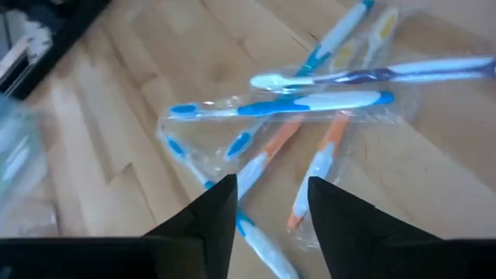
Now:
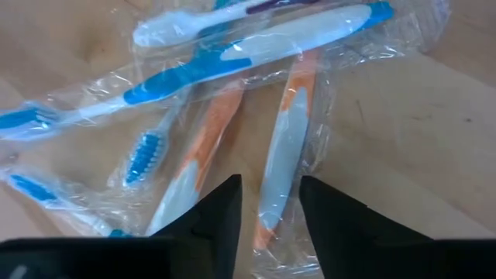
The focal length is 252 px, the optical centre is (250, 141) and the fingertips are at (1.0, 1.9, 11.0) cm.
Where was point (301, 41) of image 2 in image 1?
[339, 103]
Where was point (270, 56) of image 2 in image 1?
[319, 107]
